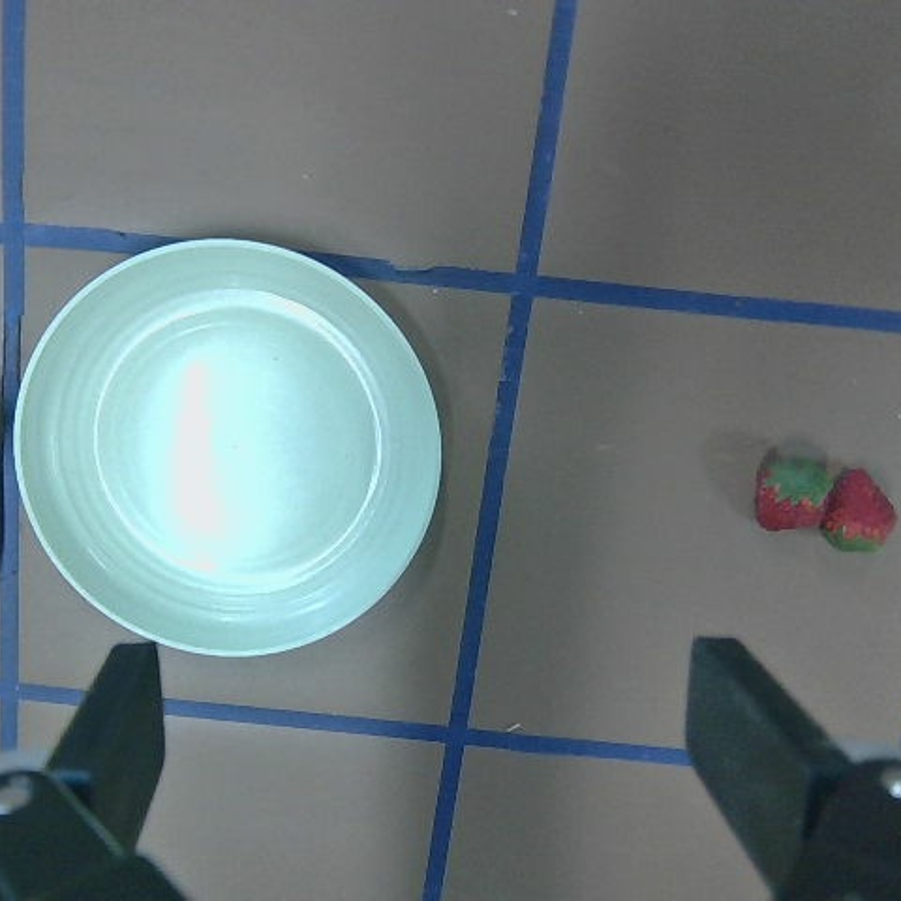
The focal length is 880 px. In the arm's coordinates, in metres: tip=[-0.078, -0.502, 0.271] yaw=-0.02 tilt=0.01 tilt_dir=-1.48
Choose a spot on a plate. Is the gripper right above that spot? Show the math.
Plate: at (226, 440)
Going straight down, the gripper lands at: (396, 411)
Error right in the image ~ -0.083 m
Error up in the image ~ -0.014 m
Image right, in the arm's axes = (cos(yaw), sin(yaw)) = (cos(-0.02), sin(-0.02)) = (1.000, -0.020)
Image up, in the arm's axes = (-sin(yaw), cos(yaw)) = (0.020, 1.000)
Move = error right * image right + error up * image up = -0.083 * (1.000, -0.020) + (-0.014) * (0.020, 1.000) = (-0.083, -0.012) m
Target = tip + move = (-0.078, -0.502) + (-0.083, -0.012) = (-0.161, -0.514) m
Distance to move = sqrt((-0.083)**2 + (-0.012)**2) = 0.084 m
Lined up (within 0.02 m)? 0.084 >= 0.02, so no
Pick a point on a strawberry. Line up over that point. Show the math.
Strawberry: at (860, 515)
Going straight down, the gripper lands at: (396, 411)
Error right in the image ~ 0.215 m
Error up in the image ~ -0.051 m
Image right, in the arm's axes = (cos(yaw), sin(yaw)) = (cos(-0.02), sin(-0.02)) = (1.000, -0.020)
Image up, in the arm's axes = (-sin(yaw), cos(yaw)) = (0.020, 1.000)
Move = error right * image right + error up * image up = 0.215 * (1.000, -0.020) + (-0.051) * (0.020, 1.000) = (0.214, -0.055) m
Target = tip + move = (-0.078, -0.502) + (0.214, -0.055) = (0.136, -0.557) m
Distance to move = sqrt(0.214**2 + (-0.055)**2) = 0.221 m
Already lined up (within 0.02 m)? 0.221 >= 0.02, so no
